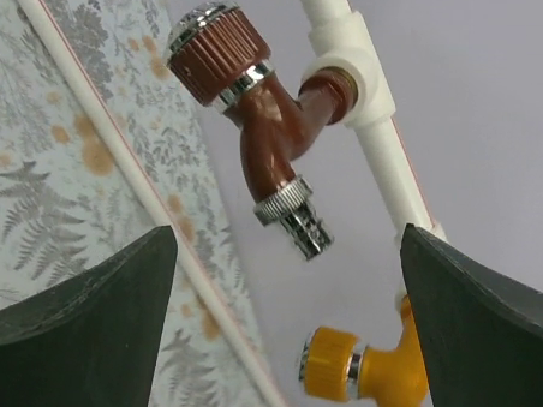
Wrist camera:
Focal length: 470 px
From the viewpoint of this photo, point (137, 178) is 24.6 inches away.
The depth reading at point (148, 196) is 25.2 inches.
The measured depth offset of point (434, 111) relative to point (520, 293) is 21.6 inches.
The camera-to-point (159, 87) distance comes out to 28.8 inches.
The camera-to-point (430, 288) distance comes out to 4.6 inches.
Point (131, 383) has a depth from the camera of 4.4 inches.
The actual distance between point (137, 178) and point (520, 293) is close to 22.9 inches.
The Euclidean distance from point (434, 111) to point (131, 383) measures 24.1 inches.
